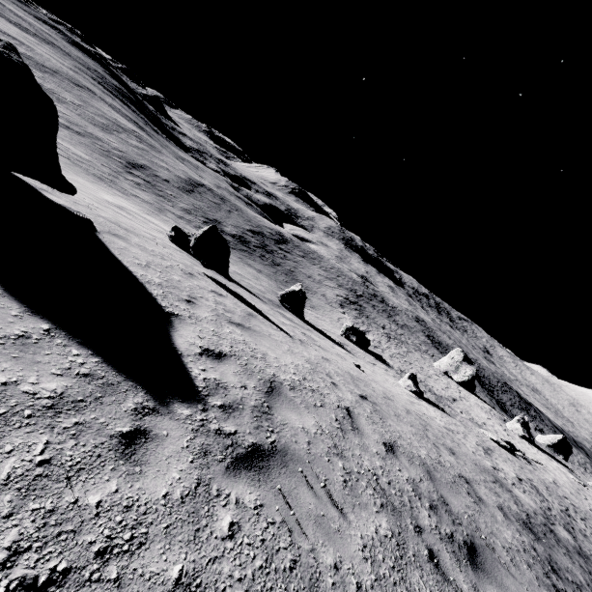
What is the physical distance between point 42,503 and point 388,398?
11.0m

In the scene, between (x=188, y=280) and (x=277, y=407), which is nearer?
(x=277, y=407)

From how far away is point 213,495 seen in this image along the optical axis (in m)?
2.70

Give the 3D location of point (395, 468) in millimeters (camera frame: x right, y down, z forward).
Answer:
(1816, 3159, 5665)

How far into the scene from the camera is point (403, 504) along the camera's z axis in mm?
4740

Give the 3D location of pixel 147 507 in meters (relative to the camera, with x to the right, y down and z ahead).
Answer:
(-1.10, 1.56, 2.26)

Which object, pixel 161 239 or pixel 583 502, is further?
pixel 583 502

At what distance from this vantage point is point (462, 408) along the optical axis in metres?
29.1

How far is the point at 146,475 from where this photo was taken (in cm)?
247

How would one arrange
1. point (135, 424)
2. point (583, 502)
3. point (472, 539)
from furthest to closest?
point (583, 502) → point (472, 539) → point (135, 424)

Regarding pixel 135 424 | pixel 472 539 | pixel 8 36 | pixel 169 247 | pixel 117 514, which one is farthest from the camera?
pixel 8 36

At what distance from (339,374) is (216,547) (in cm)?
747

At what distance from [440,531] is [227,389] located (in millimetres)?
3984

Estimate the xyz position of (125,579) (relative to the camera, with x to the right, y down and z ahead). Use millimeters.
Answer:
(-1015, 1687, 1819)

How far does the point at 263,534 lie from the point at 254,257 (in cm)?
3880

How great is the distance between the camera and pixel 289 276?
1738 inches

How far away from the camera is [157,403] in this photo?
3251 mm

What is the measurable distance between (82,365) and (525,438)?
43645mm

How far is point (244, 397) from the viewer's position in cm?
443

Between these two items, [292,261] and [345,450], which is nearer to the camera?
[345,450]

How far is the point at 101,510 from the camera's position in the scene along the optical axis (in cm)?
206

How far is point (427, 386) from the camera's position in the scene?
96.4 ft

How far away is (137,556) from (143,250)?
7385 mm
